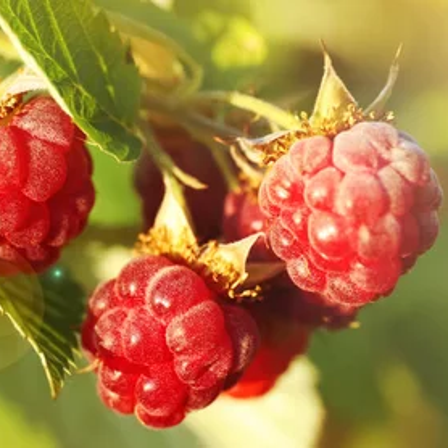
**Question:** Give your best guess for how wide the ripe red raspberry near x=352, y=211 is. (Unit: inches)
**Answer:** 0.7 inches

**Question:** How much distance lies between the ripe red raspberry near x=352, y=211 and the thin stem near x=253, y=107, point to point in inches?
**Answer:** 1.0 inches

